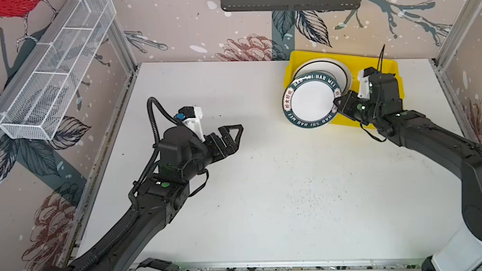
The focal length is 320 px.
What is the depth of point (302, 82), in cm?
101.2
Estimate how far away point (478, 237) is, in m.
0.50
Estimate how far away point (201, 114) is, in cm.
78.3
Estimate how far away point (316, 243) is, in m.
0.83
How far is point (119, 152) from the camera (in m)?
1.01
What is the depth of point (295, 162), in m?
0.98
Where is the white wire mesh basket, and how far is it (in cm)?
(42, 102), 73.3 cm
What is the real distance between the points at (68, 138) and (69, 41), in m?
0.27
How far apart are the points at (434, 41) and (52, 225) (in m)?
1.36
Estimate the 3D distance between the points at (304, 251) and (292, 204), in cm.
12.0
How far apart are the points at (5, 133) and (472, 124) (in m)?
1.30
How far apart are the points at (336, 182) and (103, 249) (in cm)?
63.8
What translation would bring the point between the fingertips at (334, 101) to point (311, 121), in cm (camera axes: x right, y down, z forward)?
-7.0, 5.9, -0.7
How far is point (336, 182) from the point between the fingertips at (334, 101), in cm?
23.4
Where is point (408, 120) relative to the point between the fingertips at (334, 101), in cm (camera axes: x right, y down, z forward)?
10.1, 3.2, -26.5
